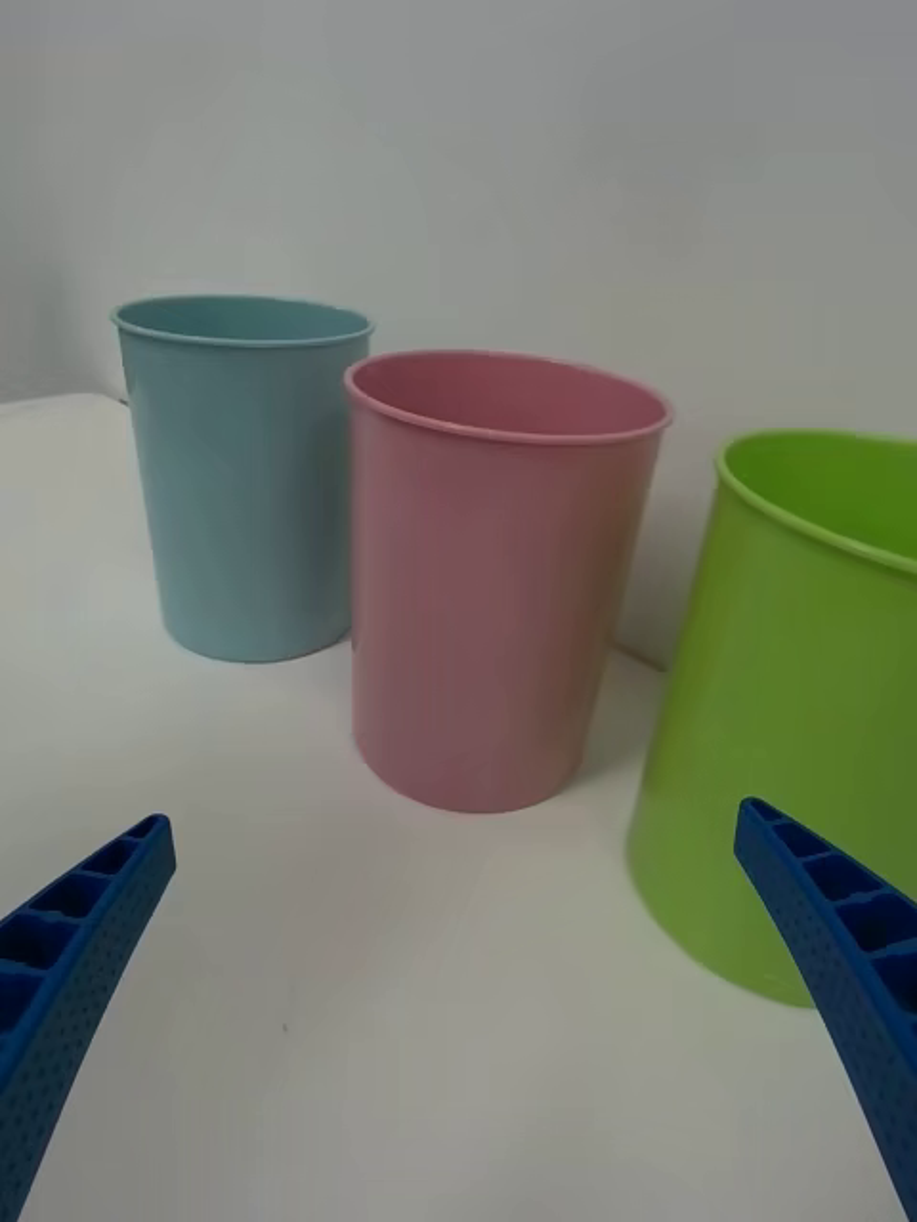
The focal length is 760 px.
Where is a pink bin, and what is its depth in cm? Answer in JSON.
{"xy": [495, 537], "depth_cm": 33.4}
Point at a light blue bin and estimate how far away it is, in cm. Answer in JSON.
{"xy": [239, 434], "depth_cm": 44.5}
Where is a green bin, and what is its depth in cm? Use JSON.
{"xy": [797, 652], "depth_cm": 26.8}
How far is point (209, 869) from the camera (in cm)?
37.6
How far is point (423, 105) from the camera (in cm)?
55.2
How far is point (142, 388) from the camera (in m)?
0.45
